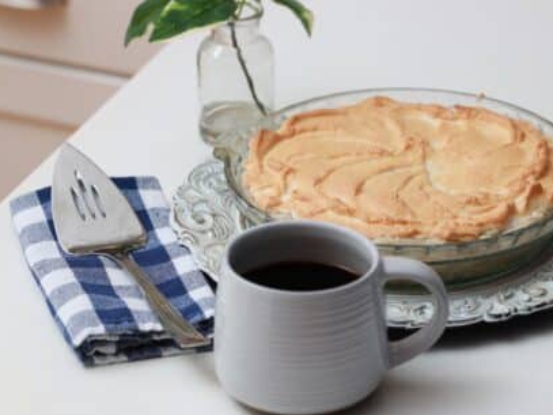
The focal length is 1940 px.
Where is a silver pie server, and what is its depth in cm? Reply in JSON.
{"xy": [106, 231], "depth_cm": 125.6}
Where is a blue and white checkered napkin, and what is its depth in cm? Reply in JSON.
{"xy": [106, 286], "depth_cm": 122.4}
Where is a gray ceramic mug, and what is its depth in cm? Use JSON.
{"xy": [313, 324], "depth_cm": 108.1}
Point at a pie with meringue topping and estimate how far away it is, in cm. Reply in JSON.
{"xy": [408, 170], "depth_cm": 129.1}
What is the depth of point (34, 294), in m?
1.24
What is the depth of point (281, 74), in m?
1.59
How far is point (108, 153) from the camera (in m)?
1.43
